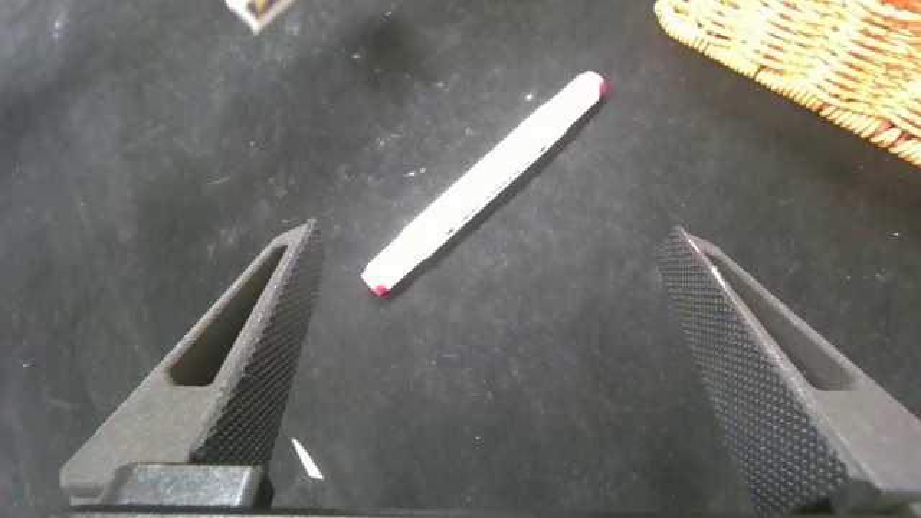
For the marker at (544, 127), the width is 1.7 centimetres.
